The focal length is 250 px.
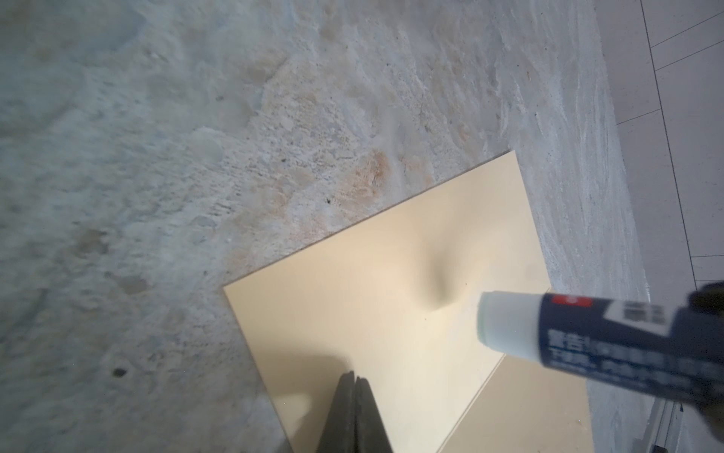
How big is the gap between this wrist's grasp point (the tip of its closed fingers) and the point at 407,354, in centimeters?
3.6

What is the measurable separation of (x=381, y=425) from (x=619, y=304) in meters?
0.080

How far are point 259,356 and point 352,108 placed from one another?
10.3 cm

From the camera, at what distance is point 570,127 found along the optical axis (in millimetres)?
288

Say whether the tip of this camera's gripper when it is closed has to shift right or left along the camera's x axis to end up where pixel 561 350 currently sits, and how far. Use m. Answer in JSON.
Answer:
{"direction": "right", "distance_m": 0.069}

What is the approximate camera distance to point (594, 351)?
2.96 inches

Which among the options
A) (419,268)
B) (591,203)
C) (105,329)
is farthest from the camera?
(591,203)

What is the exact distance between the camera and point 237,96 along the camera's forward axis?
0.088 metres

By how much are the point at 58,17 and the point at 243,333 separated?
0.094 meters

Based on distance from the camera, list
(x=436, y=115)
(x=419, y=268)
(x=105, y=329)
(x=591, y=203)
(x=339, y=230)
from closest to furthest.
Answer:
(x=105, y=329) → (x=339, y=230) → (x=419, y=268) → (x=436, y=115) → (x=591, y=203)

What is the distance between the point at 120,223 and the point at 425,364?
0.422 feet

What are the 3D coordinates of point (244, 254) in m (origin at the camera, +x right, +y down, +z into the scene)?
(-0.035, 0.004, 0.084)

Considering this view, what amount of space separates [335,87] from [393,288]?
0.089 metres

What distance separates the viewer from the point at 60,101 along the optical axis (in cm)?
6.4

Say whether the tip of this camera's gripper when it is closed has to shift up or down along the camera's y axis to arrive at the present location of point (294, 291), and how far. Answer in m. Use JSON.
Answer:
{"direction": "up", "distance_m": 0.034}

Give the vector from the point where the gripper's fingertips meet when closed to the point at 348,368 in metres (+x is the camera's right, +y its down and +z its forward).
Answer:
(0.000, -0.004, 0.006)

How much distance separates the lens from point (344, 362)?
0.099 meters

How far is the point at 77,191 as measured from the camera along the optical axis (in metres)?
0.064

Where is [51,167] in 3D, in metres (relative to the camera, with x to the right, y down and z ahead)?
(-0.073, -0.017, 0.062)

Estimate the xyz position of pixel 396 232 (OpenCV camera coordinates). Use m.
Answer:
(0.023, -0.004, 0.122)

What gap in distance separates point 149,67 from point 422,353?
14.6 cm

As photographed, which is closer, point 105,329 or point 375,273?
point 105,329

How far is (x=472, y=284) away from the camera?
0.152 m

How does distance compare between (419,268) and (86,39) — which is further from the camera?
(419,268)

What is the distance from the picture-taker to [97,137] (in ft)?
0.220

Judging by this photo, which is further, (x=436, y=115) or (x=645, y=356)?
(x=436, y=115)

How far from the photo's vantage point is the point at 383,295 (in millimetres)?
114
